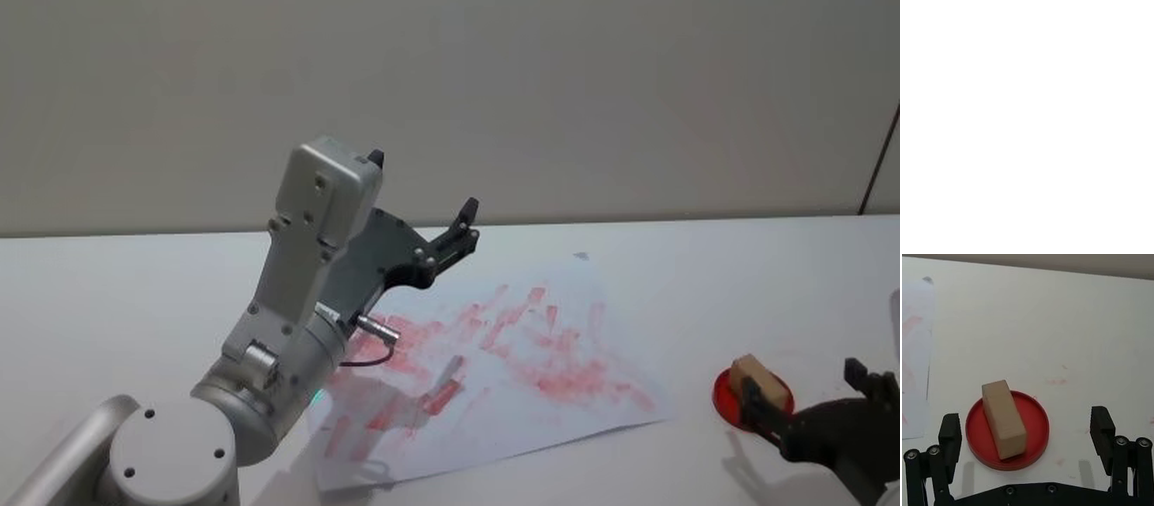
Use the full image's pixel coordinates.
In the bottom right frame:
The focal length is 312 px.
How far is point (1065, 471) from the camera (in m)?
0.221
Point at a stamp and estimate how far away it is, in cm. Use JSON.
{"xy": [1003, 419], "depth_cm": 20.6}
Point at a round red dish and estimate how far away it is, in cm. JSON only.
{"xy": [1034, 428], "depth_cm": 23.8}
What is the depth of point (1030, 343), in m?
0.309
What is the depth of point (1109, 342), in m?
0.320
